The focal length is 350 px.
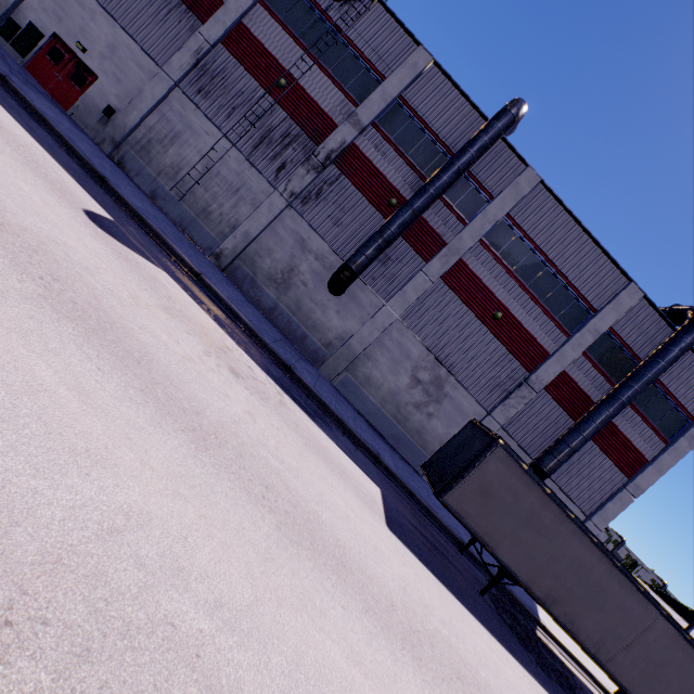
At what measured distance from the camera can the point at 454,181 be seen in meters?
16.2

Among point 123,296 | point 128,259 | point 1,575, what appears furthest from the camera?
point 128,259

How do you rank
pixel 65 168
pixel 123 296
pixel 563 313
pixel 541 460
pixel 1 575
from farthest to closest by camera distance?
pixel 563 313
pixel 541 460
pixel 65 168
pixel 123 296
pixel 1 575

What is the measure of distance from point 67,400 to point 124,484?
124cm

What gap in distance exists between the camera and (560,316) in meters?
18.3

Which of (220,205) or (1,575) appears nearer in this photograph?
(1,575)

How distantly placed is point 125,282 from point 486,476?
11504 mm

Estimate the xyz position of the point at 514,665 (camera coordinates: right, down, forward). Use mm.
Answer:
(4357, 8276, 9023)

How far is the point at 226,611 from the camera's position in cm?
364

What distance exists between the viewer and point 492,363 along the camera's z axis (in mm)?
18359

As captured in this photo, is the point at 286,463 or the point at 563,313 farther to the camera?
the point at 563,313

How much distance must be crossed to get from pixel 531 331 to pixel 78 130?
24.2 meters

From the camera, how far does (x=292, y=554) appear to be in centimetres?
523

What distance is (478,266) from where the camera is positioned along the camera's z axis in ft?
59.1

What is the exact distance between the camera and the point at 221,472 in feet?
17.7

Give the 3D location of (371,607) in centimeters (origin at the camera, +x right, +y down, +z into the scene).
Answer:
(41, 437, 582)

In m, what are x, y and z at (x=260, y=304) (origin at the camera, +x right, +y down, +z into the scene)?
(-4.50, -2.23, 18.09)

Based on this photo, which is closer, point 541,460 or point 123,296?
point 123,296

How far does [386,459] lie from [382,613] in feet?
28.9

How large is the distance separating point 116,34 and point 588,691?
3521cm

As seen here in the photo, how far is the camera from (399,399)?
18469 mm

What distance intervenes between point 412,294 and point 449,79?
10.8 metres

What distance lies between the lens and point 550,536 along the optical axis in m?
11.1
